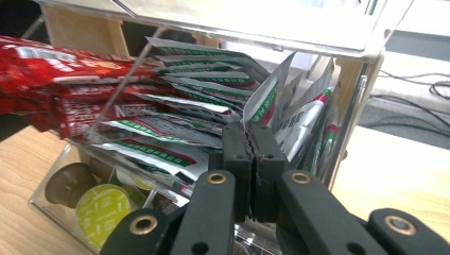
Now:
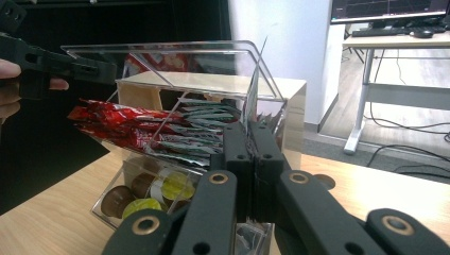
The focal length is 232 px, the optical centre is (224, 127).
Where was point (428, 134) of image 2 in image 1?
[415, 84]
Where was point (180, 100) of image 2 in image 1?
[152, 42]
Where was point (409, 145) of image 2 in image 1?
[396, 94]
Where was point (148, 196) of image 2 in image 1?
[113, 178]
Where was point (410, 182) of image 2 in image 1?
[432, 152]
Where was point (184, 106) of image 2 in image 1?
[159, 54]
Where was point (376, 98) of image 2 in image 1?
hidden
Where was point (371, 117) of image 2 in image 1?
hidden
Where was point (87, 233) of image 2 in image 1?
[38, 216]
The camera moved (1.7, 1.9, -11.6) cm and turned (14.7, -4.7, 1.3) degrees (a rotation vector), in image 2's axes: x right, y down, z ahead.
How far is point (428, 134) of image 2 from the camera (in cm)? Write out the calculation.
Match in image 1: (415, 84)
Lens distortion: small
Without the rotation = (415, 84) rotated by (-14.7, 4.7, -1.3) degrees = (445, 138)
Shift in x = 445 − 428 = 17 px
Pixels from centre = 445 − 224 = 221 px
Depth = (focal length × move right − pixels from centre × move ahead) / shift = (232 × 1.7 − 221 × (-11.6)) / 17 = (394.4 − (-2563.6)) / 17 = 2958 / 17 = 174.0 cm
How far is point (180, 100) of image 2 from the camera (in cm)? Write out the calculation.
Match in image 1: (152, 42)
Lens distortion: small
Without the rotation = (152, 42) rotated by (-14.7, 4.7, -1.3) degrees = (175, 107)
Shift in y = 107 − 100 = 7 px, too small to triangulate
Depth ≈ 28.8 cm
